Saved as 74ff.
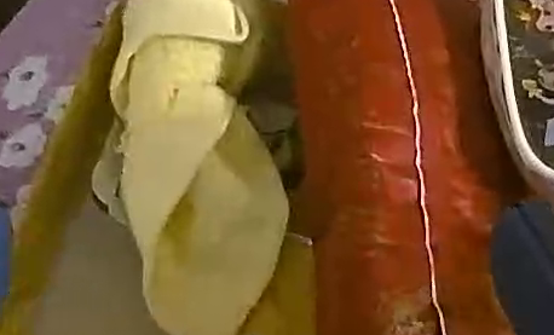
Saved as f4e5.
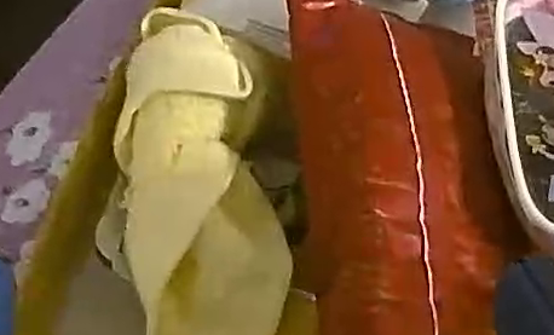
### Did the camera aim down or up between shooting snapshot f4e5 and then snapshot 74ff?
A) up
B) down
B) down

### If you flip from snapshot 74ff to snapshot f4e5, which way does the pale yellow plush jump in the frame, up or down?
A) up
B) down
B) down

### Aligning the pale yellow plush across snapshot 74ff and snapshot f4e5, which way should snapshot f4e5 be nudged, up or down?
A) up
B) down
A) up

